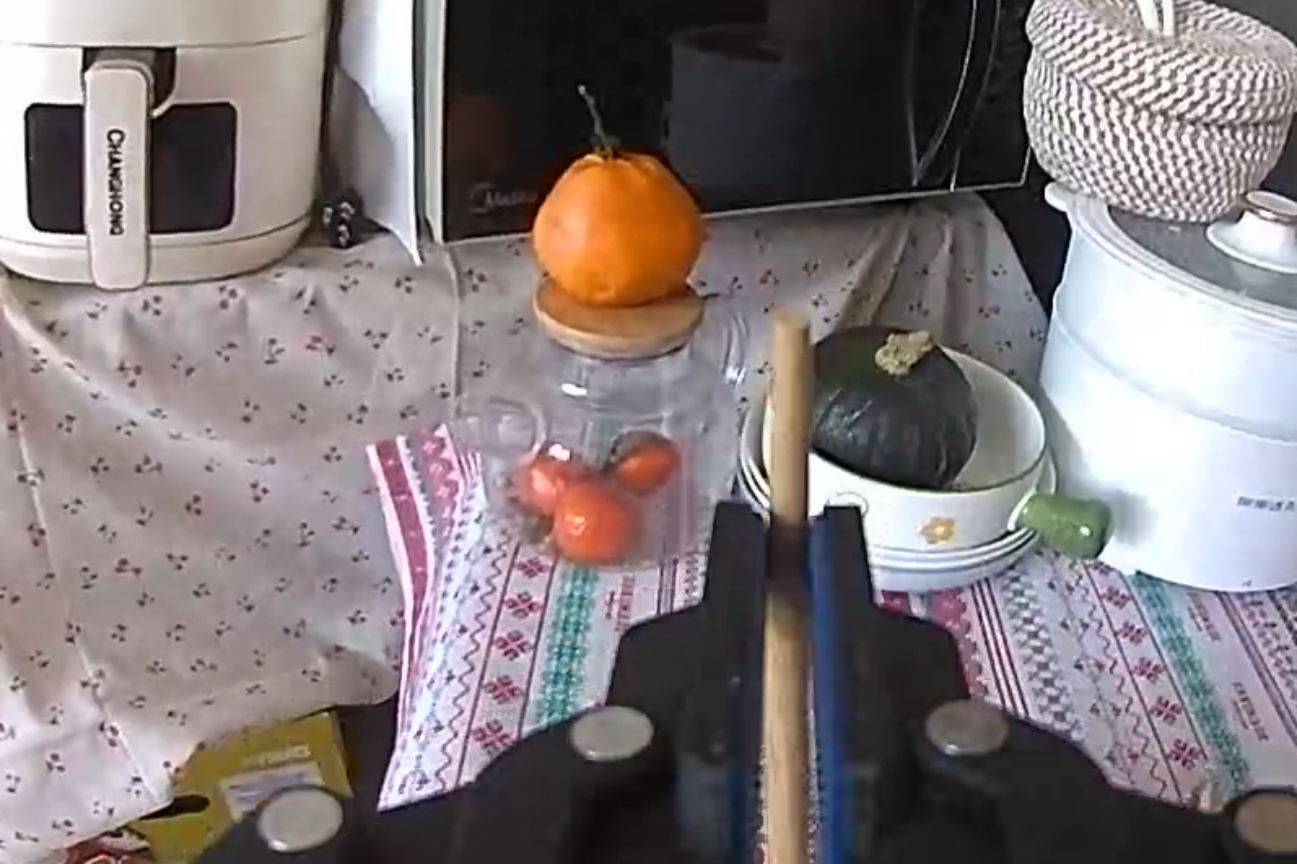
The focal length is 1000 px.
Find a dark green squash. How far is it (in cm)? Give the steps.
Location: (895, 410)
Edge pixels: (891, 482), (898, 329)
Span in pixels = √((898 − 891)² + (482 − 329)²) = 153 px
Actual span ≈ 7.5 cm
Distance = focal length × actual span ÷ span in pixels = 1000 × 7.5 ÷ 153 = 49.0 cm
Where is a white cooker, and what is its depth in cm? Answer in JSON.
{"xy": [1231, 373], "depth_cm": 44.6}
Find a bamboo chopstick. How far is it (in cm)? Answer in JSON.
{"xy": [796, 366], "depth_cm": 14.8}
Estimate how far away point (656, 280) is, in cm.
46.0
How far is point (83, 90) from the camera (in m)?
0.386
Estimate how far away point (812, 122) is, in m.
0.639
